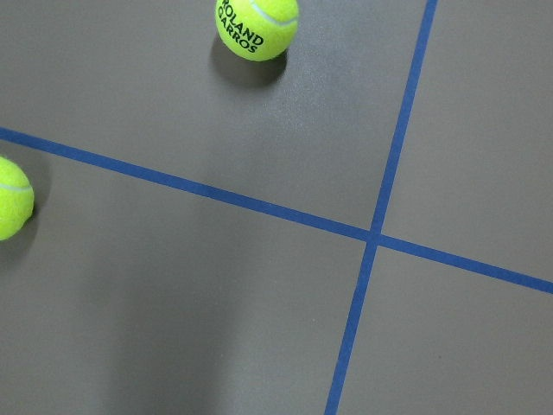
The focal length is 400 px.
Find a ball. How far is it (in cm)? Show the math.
Position in the image: (257, 29)
Edge pixels: (219, 30), (295, 30)
Apparent span = 295 − 219 = 76 px
Real span ≈ 6.2 cm
Distance from the camera = focal length × real span ÷ apparent span = 400 × 6.2 ÷ 76 = 32.6 cm
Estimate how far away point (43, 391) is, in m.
0.324
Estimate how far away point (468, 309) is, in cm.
35.5
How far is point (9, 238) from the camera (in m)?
0.334
